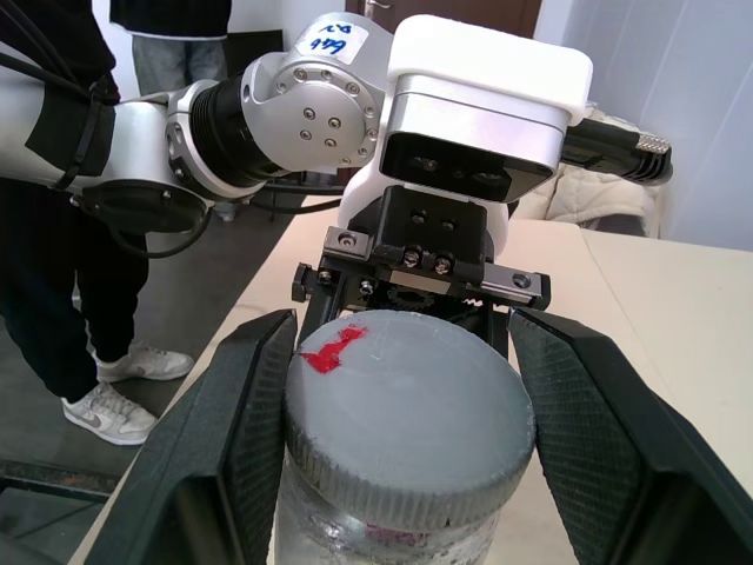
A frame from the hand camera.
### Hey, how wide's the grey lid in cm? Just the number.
4.4

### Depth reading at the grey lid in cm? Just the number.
8.0

